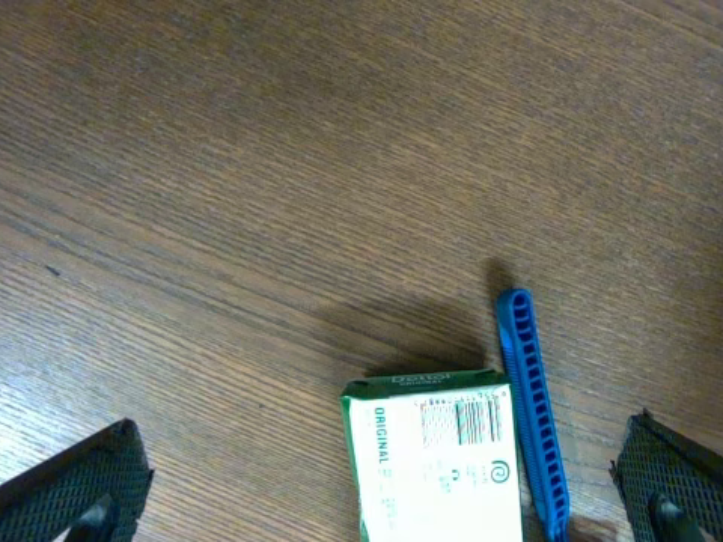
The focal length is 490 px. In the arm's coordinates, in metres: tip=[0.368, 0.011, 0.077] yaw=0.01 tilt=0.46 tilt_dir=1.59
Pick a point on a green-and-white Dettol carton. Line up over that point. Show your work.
Green-and-white Dettol carton: pixel (431, 437)
Where the gripper would land: (385, 362)
Error right in the picture ≈ 0.015 m
Error up in the picture ≈ -0.018 m
Picture right, in the arm's axes = (cos(yaw), sin(yaw)) = (cos(0.01), sin(0.01)) = (1.000, 0.010)
Picture up, in the arm's axes = (-sin(yaw), cos(yaw)) = (-0.010, 1.000)
Move = error right × picture right + error up × picture up = 0.015 × (1.000, 0.010) + (-0.018) × (-0.010, 1.000) = (0.015, -0.018) m
Goal = tip + move = (0.368, 0.011) + (0.015, -0.018) = (0.383, -0.007) m
Distance to move = √(0.015² + (-0.018)²) = 0.023 m
Lined up to begin with (within 0.02 m)? 0.023 ≥ 0.02, so no
